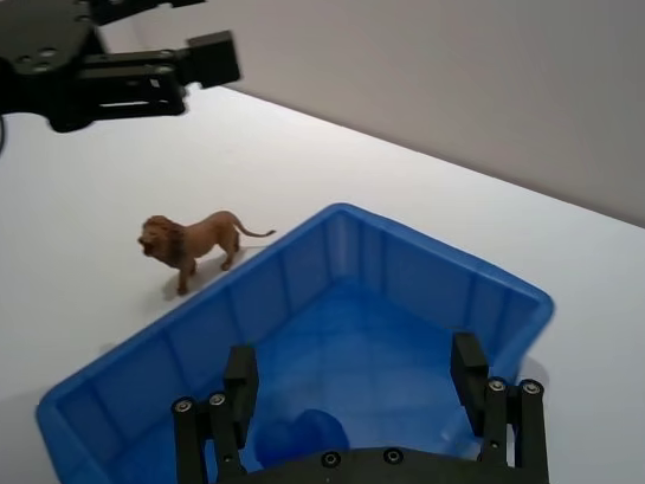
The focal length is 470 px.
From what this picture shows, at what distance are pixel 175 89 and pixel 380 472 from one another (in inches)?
5.84

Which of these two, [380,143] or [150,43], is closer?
[380,143]

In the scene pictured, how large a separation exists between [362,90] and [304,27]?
0.12 meters

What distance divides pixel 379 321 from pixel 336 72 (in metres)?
0.38

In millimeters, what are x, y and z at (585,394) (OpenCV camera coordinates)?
(173, 100, 299)

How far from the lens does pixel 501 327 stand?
11.89 inches

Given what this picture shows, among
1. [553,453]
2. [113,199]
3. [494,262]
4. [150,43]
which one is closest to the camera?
[553,453]

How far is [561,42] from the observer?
40.6cm

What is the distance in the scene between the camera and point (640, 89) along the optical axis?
38.0cm

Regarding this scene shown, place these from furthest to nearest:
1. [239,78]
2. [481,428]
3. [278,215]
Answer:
[278,215], [239,78], [481,428]

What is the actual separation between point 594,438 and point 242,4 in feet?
2.19

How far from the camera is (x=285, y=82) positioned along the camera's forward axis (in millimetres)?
686

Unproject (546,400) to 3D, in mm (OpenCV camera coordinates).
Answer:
(146, 104, 298)

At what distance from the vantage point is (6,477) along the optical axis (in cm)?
29.8

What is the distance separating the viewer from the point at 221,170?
1.861ft

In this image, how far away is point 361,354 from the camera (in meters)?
0.34

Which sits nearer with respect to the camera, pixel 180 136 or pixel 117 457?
pixel 117 457

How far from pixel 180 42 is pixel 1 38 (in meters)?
0.72

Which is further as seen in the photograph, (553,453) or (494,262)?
(494,262)

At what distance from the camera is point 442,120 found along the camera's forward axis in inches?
21.08

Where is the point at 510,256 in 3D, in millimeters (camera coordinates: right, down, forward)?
(169, 13, 411)

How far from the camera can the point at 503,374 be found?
9.28 inches

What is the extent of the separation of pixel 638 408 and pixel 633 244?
17.7 centimetres
